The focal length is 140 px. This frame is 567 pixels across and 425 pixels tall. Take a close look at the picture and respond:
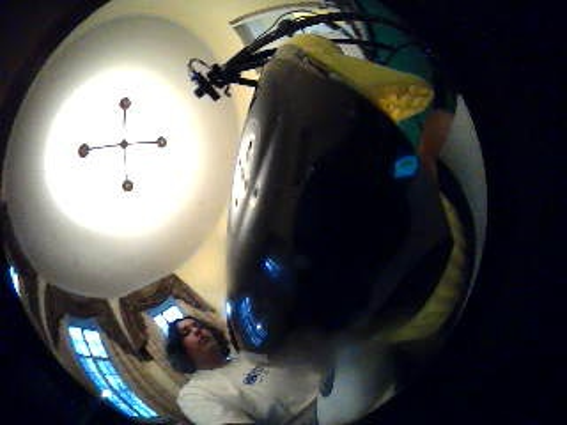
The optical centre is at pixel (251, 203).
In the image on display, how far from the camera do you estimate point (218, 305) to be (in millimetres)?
2253
